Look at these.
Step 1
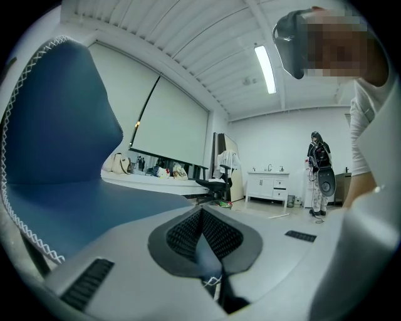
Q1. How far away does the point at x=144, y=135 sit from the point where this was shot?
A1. About 1.49 metres.

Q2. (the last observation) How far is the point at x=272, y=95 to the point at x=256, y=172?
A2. That's roughly 2.26 metres.

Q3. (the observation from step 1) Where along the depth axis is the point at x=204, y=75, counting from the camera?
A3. Roughly 1.92 metres from the viewpoint.

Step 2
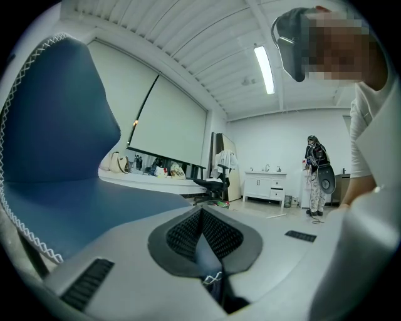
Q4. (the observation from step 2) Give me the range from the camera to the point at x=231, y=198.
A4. Approximately 2.20 metres.

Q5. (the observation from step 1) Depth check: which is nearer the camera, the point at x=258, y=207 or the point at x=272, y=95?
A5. The point at x=258, y=207 is in front.

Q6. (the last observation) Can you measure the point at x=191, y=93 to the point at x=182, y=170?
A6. Looks like 2.08 metres.

